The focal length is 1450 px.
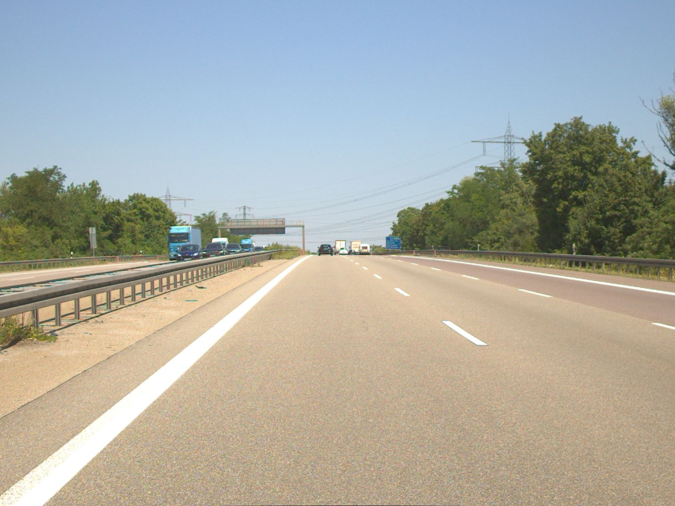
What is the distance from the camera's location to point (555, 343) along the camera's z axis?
20.6 meters

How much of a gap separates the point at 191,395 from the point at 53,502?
18.2 feet

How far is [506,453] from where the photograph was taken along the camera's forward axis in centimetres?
1008

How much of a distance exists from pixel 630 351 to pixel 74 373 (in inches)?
312

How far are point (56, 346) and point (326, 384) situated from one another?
6.10 metres

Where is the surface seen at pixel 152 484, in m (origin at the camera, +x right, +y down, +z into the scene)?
(-1.13, 1.40, 8.81)

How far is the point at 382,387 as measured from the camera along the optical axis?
14465mm

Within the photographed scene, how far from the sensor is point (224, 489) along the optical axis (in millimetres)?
8666

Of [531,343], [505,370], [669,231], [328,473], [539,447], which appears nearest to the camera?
[328,473]

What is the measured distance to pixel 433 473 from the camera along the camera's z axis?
9.28m

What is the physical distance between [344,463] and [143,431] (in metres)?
2.04

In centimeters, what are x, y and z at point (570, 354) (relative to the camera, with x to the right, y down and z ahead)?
(301, 131, 1869)

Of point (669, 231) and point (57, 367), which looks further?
point (669, 231)

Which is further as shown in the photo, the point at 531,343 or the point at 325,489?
the point at 531,343

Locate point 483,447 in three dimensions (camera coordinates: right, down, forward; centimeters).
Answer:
(105, 139, 1043)

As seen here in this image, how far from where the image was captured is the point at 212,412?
12.4m

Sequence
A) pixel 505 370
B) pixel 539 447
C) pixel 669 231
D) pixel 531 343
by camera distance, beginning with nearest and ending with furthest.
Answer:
pixel 539 447 < pixel 505 370 < pixel 531 343 < pixel 669 231

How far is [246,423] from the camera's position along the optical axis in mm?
11678

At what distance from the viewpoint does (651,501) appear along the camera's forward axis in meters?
8.36

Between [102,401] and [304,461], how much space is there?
12.7ft

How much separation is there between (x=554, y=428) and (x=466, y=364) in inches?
216

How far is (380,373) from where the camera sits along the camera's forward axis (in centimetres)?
1601

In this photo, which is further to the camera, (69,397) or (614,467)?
(69,397)
